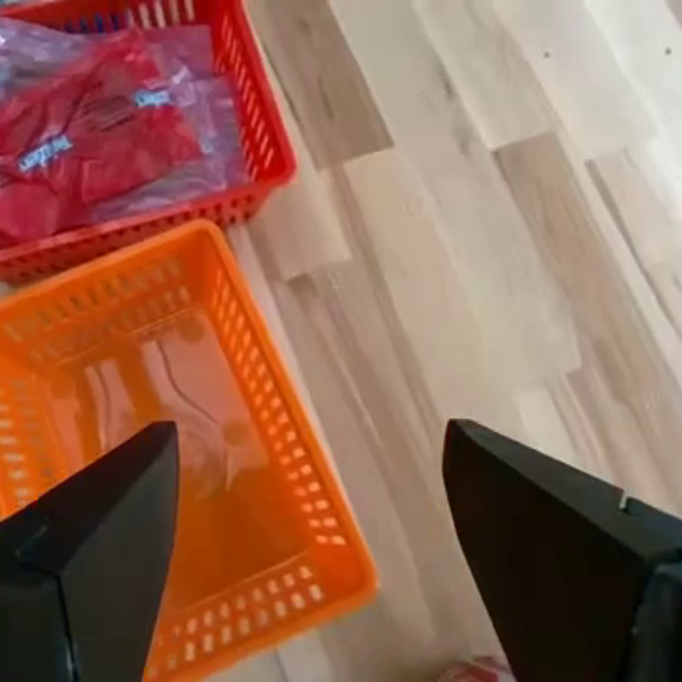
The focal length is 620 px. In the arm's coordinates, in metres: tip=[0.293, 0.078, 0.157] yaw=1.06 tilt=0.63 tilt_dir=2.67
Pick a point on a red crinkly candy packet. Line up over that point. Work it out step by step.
Red crinkly candy packet: pixel (88, 133)
Where the gripper would land: (300, 483)
Gap right in the picture ~ -0.087 m
Gap up in the picture ~ 0.143 m
Picture right, in the arm's axes = (cos(yaw), sin(yaw)) = (cos(1.06), sin(1.06)) = (0.489, 0.872)
Picture up, in the arm's axes = (-sin(yaw), cos(yaw)) = (-0.872, 0.489)
Move = gap right * picture right + gap up * picture up = -0.087 * (0.489, 0.872) + 0.143 * (-0.872, 0.489) = (-0.167, -0.006) m
Target = tip + move = (0.293, 0.078) + (-0.167, -0.006) = (0.126, 0.072) m
Length of the move = sqrt((-0.167)**2 + (-0.006)**2) = 0.167 m
Lined up before the move (within 0.02 m)? 0.167 >= 0.02, so no
